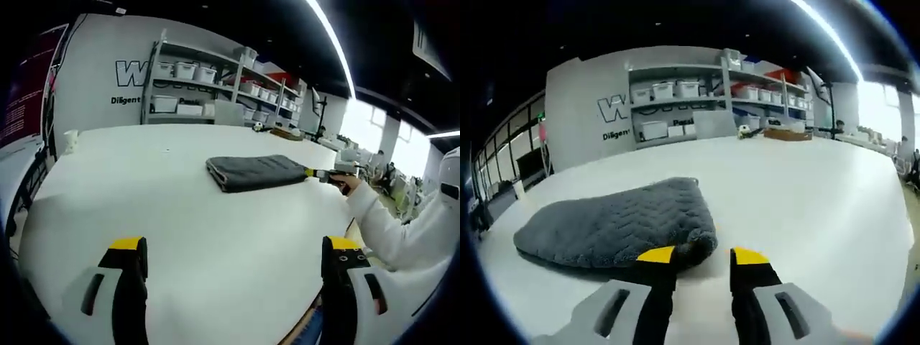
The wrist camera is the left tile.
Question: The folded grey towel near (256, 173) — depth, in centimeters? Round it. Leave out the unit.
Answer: 42

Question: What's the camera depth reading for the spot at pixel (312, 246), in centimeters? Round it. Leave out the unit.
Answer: 23

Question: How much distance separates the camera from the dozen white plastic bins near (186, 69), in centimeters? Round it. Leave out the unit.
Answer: 175

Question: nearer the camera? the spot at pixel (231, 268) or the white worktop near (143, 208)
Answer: spot at pixel (231, 268)

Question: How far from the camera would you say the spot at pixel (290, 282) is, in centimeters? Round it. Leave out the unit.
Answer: 16

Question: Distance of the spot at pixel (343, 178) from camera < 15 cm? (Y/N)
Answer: N

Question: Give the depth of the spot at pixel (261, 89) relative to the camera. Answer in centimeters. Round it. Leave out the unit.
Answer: 298

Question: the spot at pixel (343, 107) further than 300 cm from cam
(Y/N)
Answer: Y

